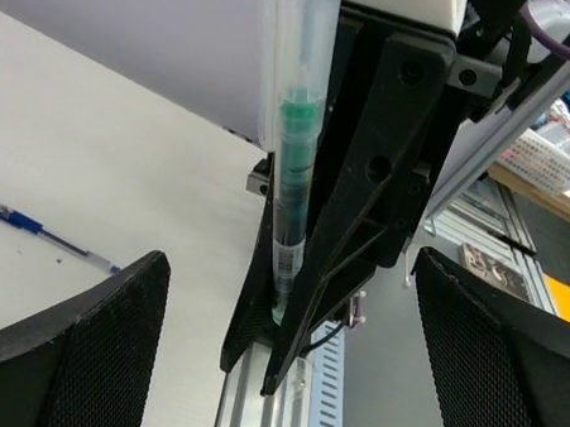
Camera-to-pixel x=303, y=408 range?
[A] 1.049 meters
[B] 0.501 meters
[B]
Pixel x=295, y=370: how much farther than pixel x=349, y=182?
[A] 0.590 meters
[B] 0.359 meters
[B]
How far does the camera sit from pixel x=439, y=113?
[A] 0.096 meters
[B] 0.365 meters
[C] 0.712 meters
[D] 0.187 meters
[D]
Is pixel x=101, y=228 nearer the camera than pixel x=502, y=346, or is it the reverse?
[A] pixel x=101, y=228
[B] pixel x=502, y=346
[B]
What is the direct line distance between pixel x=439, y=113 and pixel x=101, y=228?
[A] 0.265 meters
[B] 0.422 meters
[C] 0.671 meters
[B]
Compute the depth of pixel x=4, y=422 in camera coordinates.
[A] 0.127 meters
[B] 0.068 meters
[B]
